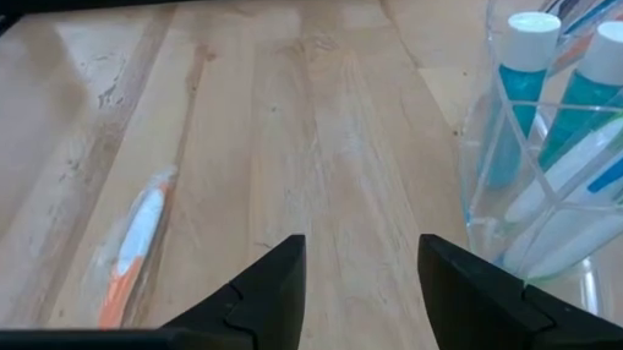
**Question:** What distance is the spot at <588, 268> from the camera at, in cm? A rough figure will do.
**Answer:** The spot at <588, 268> sits about 19 cm away.

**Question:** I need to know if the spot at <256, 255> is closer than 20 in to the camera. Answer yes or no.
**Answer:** yes

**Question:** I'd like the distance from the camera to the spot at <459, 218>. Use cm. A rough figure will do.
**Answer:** Looks like 22 cm.

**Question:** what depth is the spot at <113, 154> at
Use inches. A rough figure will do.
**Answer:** The camera is 11 in from the spot at <113, 154>.

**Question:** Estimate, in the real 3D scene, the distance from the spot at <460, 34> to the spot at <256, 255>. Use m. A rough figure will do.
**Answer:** I'd say 0.31 m.

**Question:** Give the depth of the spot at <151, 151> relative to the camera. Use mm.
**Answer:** Around 278 mm.

